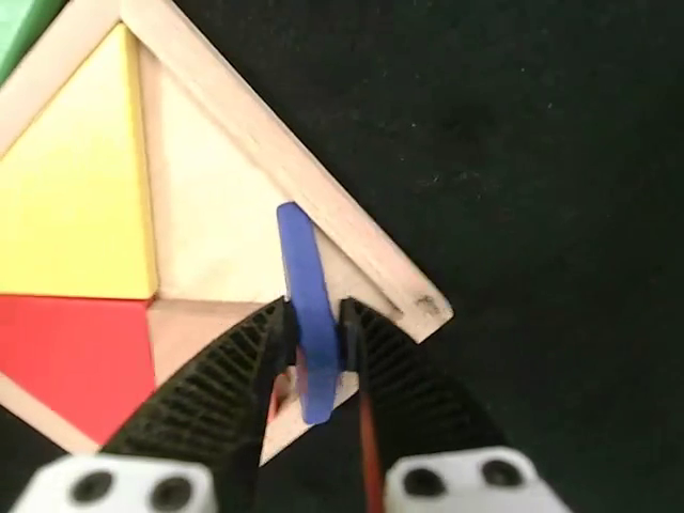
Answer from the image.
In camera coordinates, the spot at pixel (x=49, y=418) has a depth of 15.4 cm.
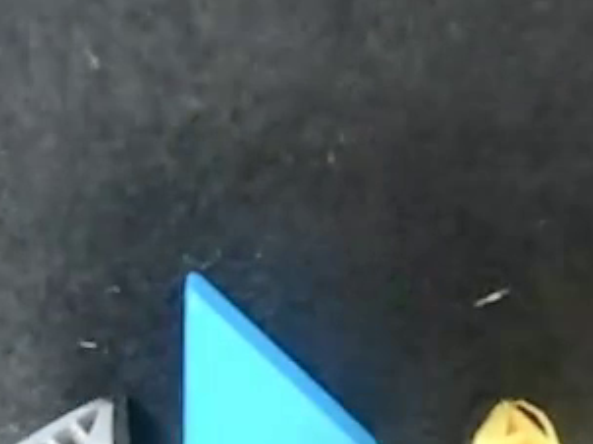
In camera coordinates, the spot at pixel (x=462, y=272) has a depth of 10.3 cm.
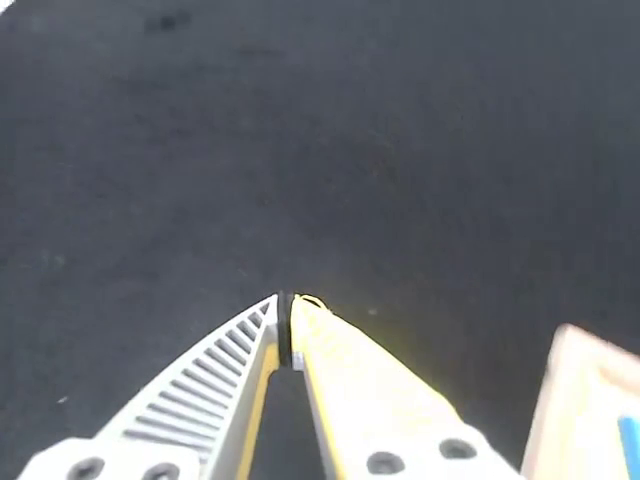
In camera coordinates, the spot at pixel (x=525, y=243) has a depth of 20.0 cm.
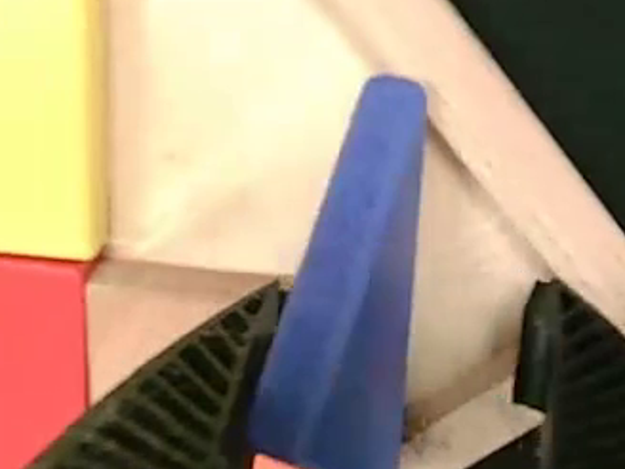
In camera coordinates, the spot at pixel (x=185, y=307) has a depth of 12.9 cm.
